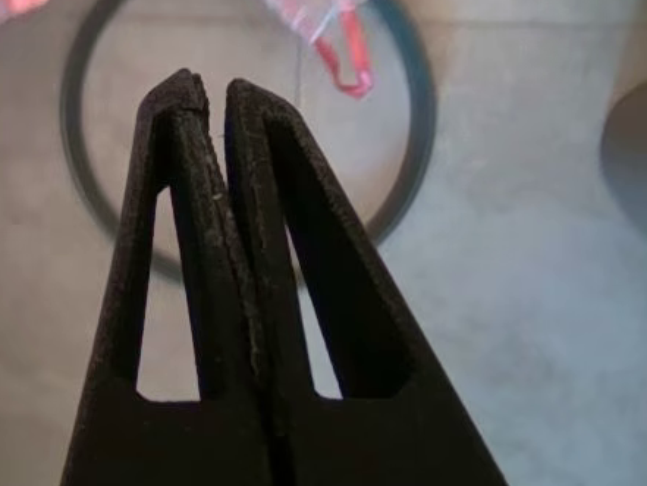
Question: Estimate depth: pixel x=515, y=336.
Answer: approximately 714 millimetres

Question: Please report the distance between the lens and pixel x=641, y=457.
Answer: approximately 742 millimetres

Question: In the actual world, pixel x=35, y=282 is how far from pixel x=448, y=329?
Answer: approximately 294 millimetres

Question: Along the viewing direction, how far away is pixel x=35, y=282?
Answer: approximately 654 millimetres

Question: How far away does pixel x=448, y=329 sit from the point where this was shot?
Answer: approximately 709 millimetres

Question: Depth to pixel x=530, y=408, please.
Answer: approximately 724 millimetres

